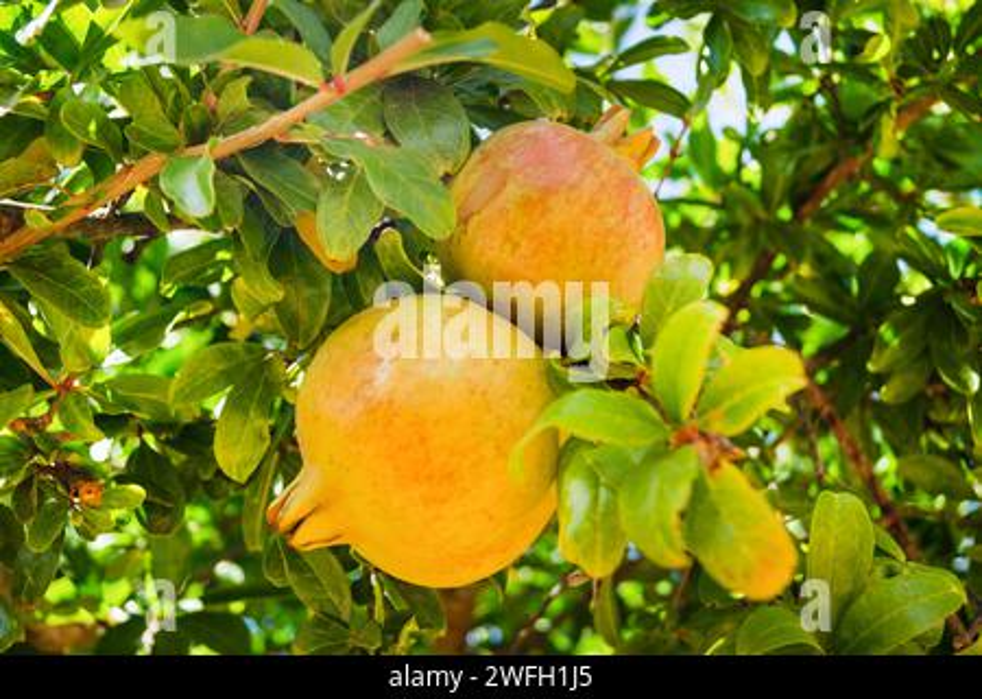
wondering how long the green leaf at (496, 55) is around 5.0 centimeters
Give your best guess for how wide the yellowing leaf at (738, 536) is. around 2.4 centimeters
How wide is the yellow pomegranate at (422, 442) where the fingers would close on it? around 8.7 centimeters
